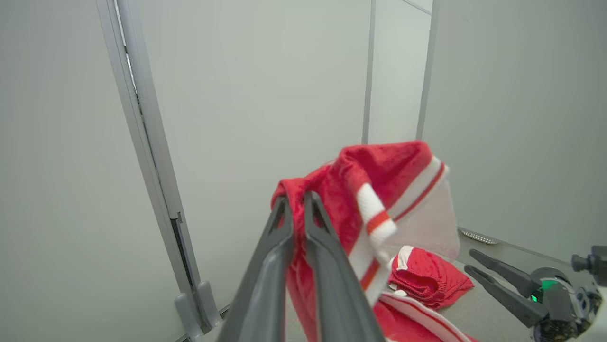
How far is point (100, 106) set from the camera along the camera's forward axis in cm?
35.6

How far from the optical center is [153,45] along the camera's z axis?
1.274 ft

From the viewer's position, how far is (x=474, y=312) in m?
0.454

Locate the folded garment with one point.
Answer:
(427,280)

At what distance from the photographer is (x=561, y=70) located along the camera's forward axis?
542 mm
